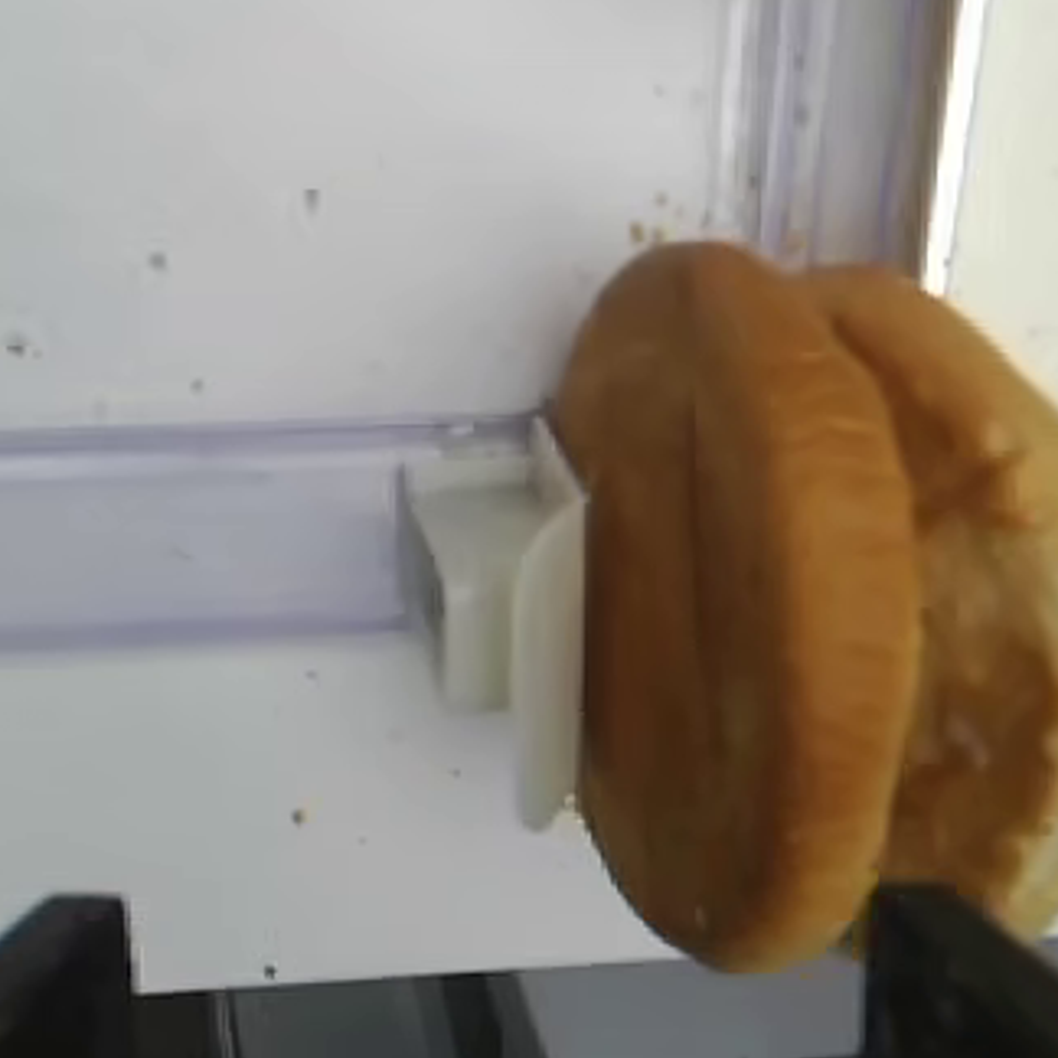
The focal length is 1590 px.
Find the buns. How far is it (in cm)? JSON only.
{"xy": [850, 602], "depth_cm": 15.4}
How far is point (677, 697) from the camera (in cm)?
18.2
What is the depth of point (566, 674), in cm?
19.7
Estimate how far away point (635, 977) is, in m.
0.562
